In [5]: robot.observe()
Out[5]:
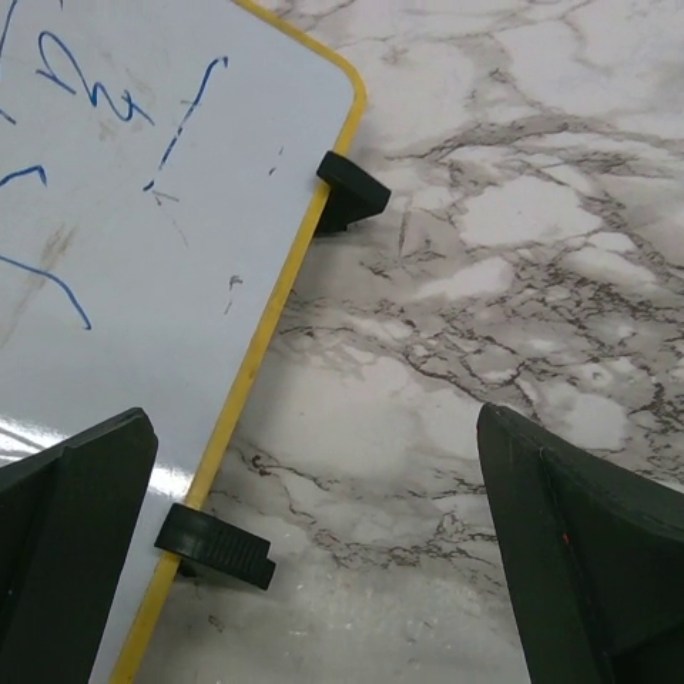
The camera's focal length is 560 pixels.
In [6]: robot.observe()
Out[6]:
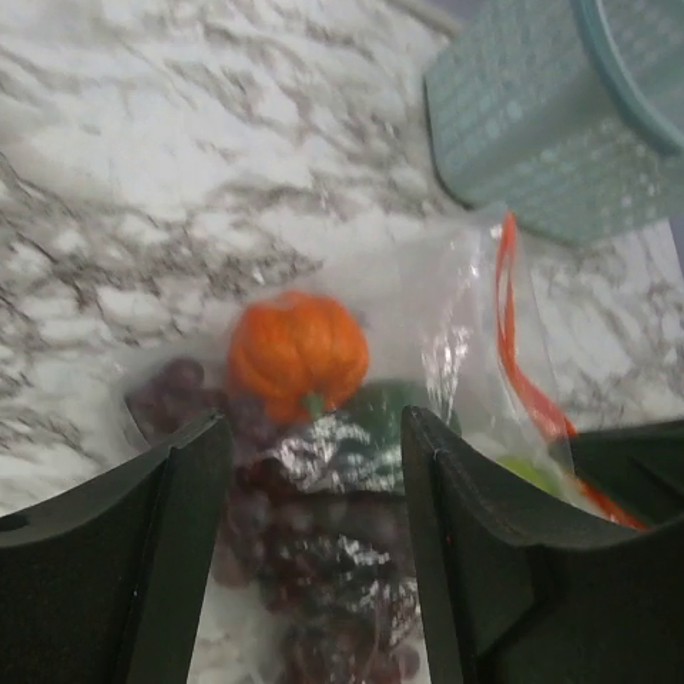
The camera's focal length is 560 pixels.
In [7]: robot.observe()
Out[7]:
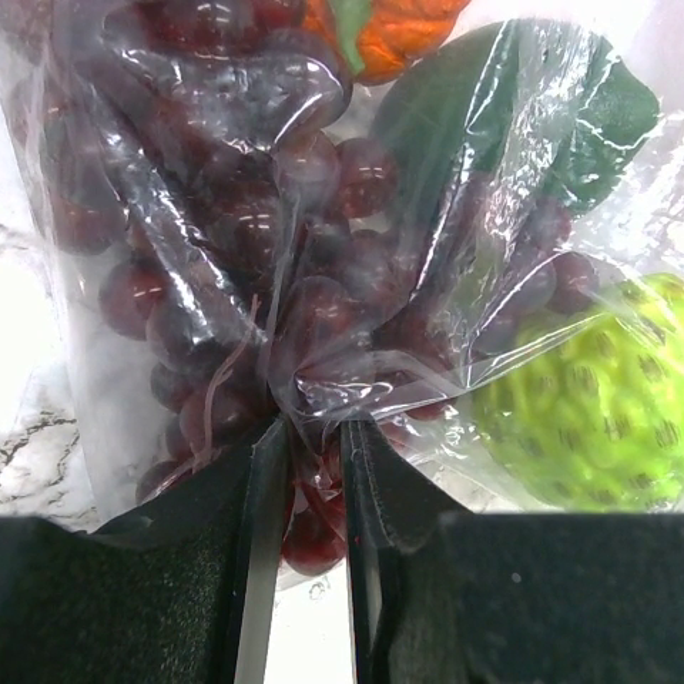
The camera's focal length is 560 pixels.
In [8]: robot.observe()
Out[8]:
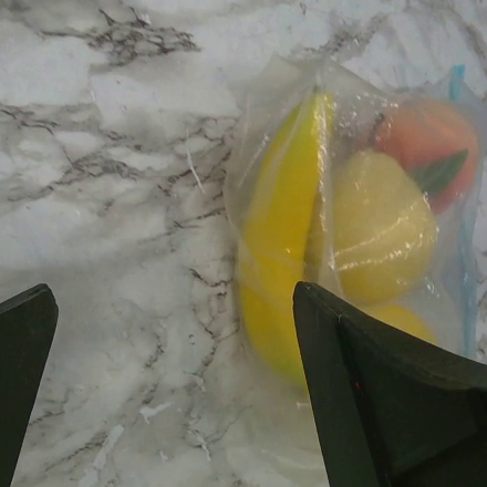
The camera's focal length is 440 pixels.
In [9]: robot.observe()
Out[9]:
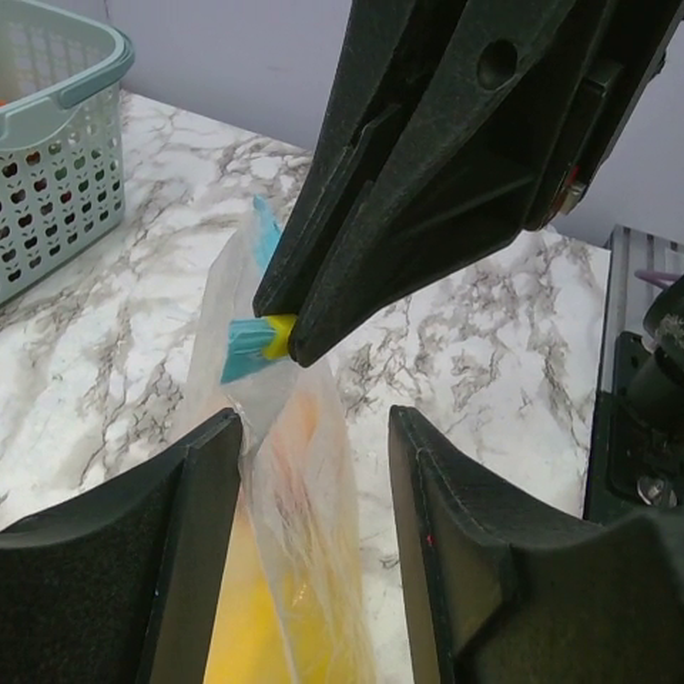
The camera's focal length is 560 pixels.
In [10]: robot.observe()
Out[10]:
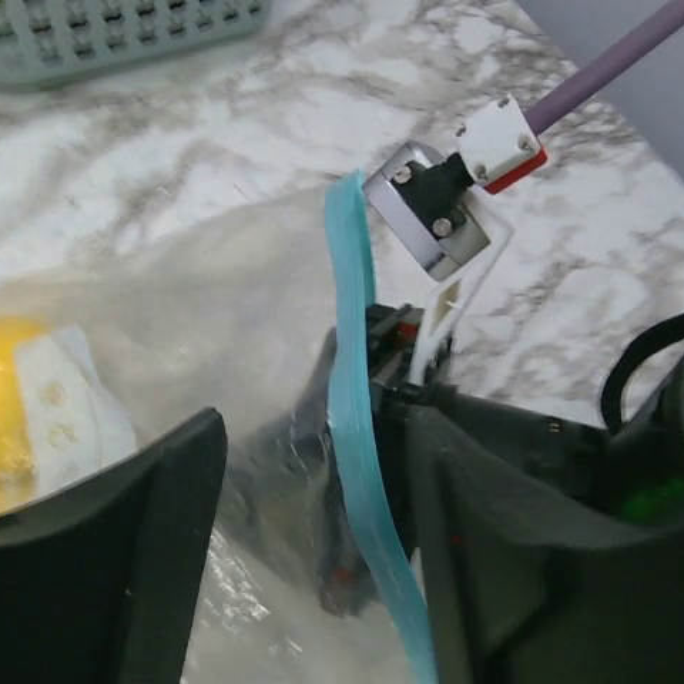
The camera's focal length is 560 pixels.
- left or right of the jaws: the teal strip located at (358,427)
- The answer is right.
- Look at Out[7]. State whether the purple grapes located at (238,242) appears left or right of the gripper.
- Left, I think.
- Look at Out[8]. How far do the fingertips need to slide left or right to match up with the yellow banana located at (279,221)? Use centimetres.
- My estimate is 5.2 cm to the right.
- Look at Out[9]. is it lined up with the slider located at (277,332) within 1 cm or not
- No.
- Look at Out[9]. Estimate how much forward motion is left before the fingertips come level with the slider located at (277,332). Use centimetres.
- I'd say 1.1 cm.
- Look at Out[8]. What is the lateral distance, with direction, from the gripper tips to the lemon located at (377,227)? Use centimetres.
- Probably 10.5 cm to the right.
